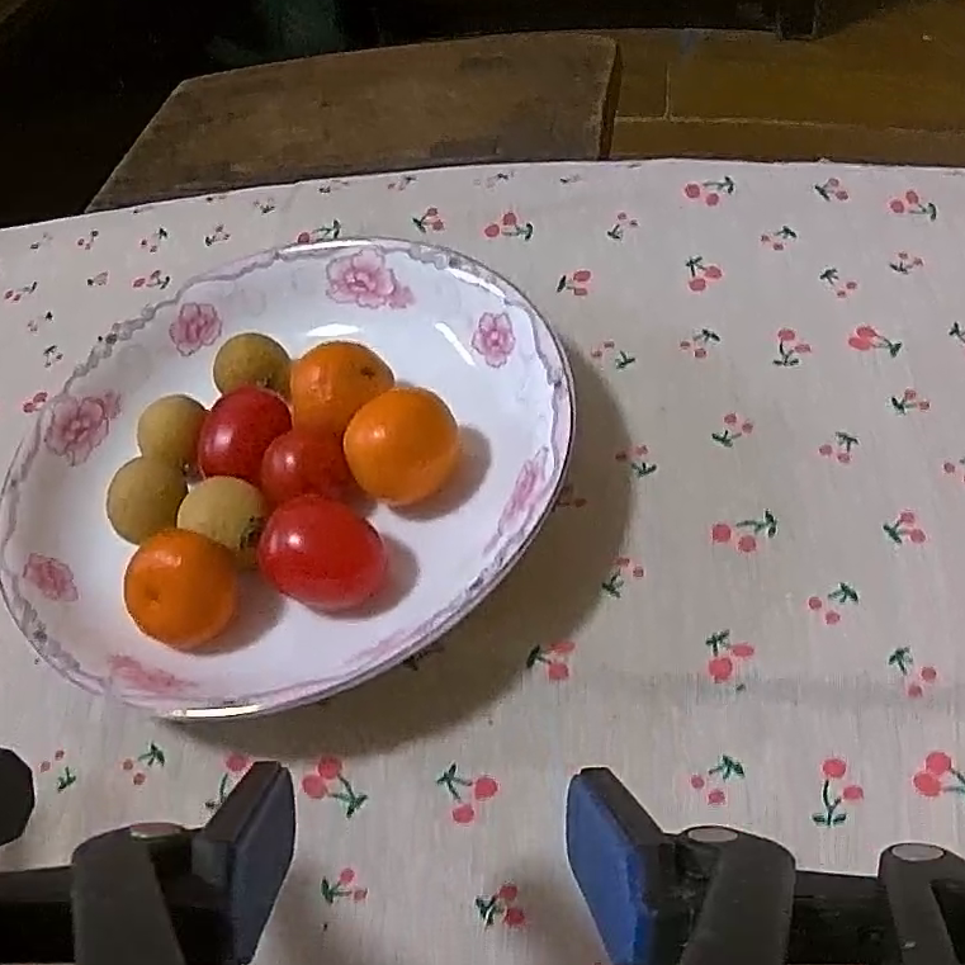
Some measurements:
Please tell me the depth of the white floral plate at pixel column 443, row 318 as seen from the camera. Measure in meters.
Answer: I'd estimate 0.320 m.
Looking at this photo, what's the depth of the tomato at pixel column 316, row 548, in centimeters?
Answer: The tomato at pixel column 316, row 548 sits about 25.9 cm away.
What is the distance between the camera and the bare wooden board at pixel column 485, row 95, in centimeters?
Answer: I'd say 45.6 cm.
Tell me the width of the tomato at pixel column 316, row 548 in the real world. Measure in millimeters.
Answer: roughly 37 mm
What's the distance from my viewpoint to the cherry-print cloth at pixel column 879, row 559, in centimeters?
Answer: Roughly 25.2 cm.
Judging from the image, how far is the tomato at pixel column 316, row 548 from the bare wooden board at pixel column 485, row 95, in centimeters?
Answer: Best guess: 31.9 cm.
